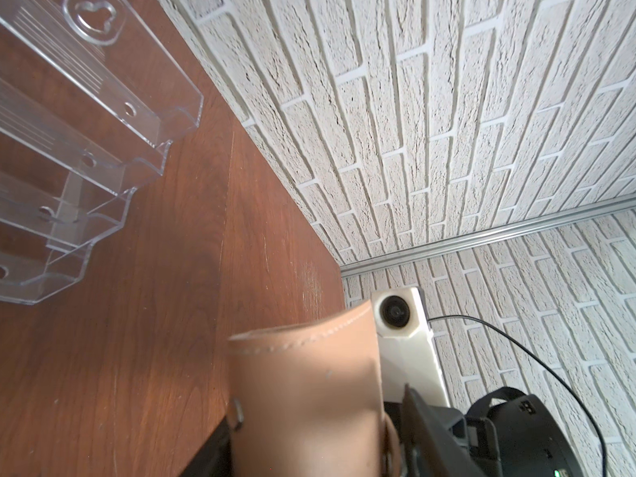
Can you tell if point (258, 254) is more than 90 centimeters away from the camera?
no
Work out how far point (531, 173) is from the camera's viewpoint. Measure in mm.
623 millimeters
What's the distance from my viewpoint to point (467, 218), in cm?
76.7 centimeters
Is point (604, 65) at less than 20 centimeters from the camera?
no
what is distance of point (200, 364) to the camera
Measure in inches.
9.8 inches
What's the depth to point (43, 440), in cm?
14.3 centimeters
